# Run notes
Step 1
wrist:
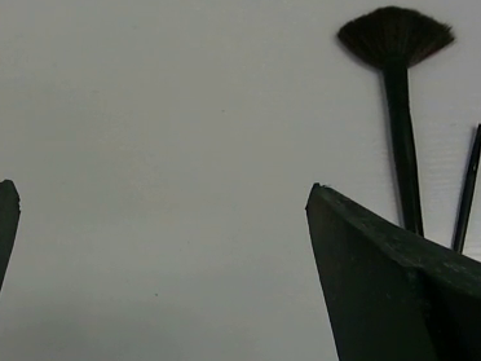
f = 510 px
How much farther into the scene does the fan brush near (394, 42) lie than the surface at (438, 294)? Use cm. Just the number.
29.4

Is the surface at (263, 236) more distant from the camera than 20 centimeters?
yes

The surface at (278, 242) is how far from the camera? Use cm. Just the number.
35.4

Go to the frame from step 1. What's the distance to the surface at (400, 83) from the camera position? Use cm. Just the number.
36.4

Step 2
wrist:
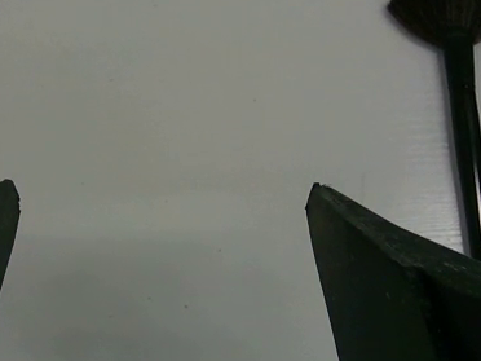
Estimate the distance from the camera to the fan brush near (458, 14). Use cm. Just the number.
31.7

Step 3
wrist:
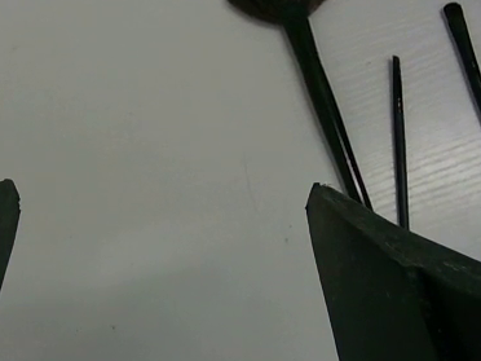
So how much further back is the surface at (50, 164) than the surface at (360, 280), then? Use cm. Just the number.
22.8

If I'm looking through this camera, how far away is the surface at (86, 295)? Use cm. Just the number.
32.9

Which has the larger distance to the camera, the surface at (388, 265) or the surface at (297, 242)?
surface at (297, 242)

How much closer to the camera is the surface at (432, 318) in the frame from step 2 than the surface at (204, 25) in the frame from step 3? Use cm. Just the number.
26.1

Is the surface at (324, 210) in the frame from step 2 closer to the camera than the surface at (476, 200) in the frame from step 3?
yes

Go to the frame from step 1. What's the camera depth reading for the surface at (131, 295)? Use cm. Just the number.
35.4

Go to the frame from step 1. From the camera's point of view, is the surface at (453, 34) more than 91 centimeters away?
no

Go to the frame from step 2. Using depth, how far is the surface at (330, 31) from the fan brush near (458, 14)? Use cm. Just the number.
7.6

